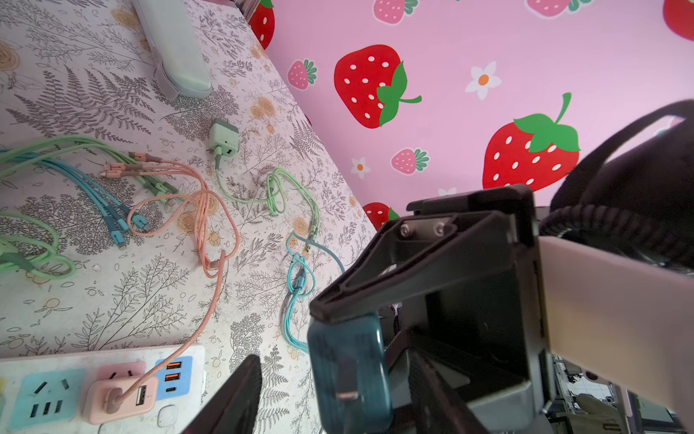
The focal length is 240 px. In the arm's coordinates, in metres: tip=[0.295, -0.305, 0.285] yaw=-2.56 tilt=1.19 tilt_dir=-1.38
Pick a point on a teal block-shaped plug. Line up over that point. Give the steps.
Teal block-shaped plug: pixel (349, 375)
Going straight down, the gripper lands at: (334, 368)
Error right in the image ≈ -0.003 m
Error up in the image ≈ -0.003 m
Image right, in the arm's axes = (cos(yaw), sin(yaw)) = (cos(-2.56), sin(-2.56)) = (-0.836, -0.549)
Image up, in the arm's axes = (-sin(yaw), cos(yaw)) = (0.549, -0.836)
Move = error right × image right + error up × image up = -0.003 × (-0.836, -0.549) + (-0.003) × (0.549, -0.836) = (0.001, 0.004) m
New position = tip + move = (0.295, -0.305) + (0.001, 0.004) = (0.296, -0.301) m
Distance to move = √(0.001² + 0.004²) = 0.004 m
Lined up already (within 0.02 m)? 0.004 < 0.02, so yes
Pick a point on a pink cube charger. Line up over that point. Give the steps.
Pink cube charger: pixel (99, 406)
Going straight down, the gripper lands at: (334, 368)
Error right in the image ≈ -0.049 m
Error up in the image ≈ -0.013 m
Image right, in the arm's axes = (cos(yaw), sin(yaw)) = (cos(-2.56), sin(-2.56)) = (-0.836, -0.549)
Image up, in the arm's axes = (-sin(yaw), cos(yaw)) = (0.549, -0.836)
Move = error right × image right + error up × image up = -0.049 × (-0.836, -0.549) + (-0.013) × (0.549, -0.836) = (0.034, 0.038) m
New position = tip + move = (0.295, -0.305) + (0.034, 0.038) = (0.329, -0.267) m
Distance to move = √(0.034² + 0.038²) = 0.051 m
Lined up already (within 0.02 m)? 0.051 ≥ 0.02, so no
